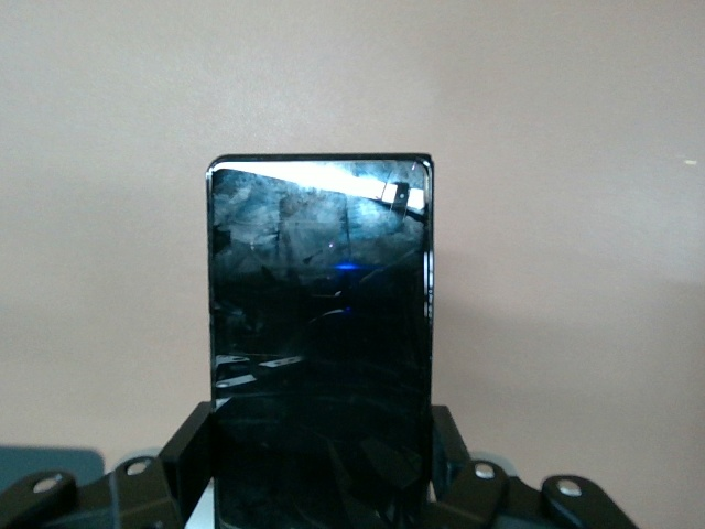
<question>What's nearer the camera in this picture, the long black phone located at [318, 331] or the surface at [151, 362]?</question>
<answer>long black phone located at [318, 331]</answer>
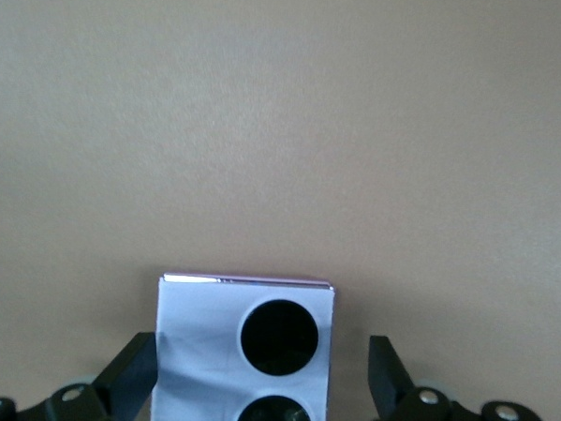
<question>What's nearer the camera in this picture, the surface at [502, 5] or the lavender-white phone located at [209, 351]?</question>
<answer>lavender-white phone located at [209, 351]</answer>
